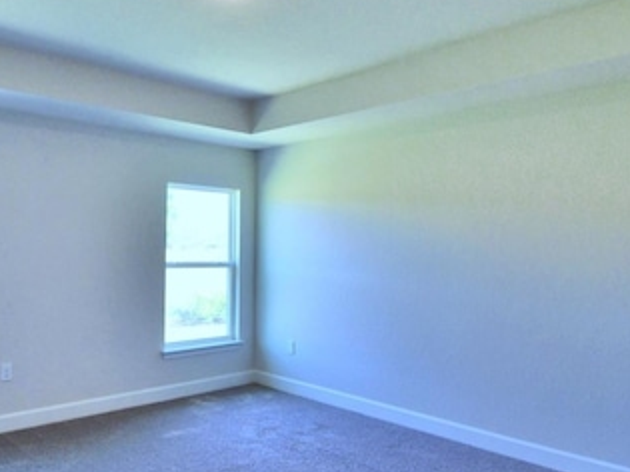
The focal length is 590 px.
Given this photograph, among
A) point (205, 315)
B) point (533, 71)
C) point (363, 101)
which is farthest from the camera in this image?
point (205, 315)

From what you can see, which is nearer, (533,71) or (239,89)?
(533,71)

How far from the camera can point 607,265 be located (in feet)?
11.9

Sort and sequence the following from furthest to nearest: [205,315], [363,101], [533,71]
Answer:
[205,315]
[363,101]
[533,71]

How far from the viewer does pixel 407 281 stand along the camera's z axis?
4.51 m

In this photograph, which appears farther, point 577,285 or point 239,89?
point 239,89

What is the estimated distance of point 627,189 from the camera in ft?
11.7

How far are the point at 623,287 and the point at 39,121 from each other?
3888mm

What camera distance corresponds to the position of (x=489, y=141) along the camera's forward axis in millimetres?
4102

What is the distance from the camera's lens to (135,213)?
4677 millimetres

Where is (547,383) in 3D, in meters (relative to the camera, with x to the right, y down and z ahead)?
(1.39, 0.90, 3.85)

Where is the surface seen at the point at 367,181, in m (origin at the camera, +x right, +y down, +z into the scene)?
(0.38, -0.43, 4.76)

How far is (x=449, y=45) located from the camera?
3.58 meters

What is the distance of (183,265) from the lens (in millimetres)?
5100

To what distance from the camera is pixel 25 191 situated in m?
4.00

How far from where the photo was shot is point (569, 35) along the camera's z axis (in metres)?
3.18

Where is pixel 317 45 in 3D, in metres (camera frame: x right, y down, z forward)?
(0.00, -1.12, 3.50)

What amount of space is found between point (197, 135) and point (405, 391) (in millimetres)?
2577

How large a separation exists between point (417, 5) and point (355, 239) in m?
2.20

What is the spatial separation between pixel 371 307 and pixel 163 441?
187 cm

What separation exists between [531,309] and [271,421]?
1.98 m

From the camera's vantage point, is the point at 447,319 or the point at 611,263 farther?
the point at 447,319

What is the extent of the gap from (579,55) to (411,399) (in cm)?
255
